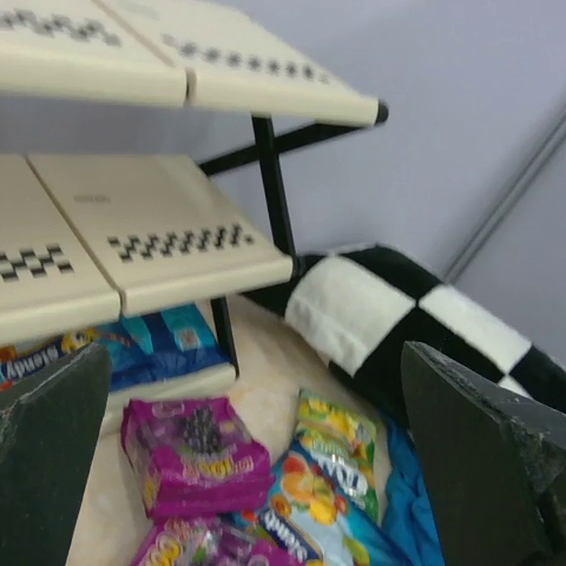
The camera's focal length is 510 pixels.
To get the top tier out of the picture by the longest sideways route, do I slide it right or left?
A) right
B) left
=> A)
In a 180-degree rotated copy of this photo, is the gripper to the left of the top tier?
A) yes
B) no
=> A)
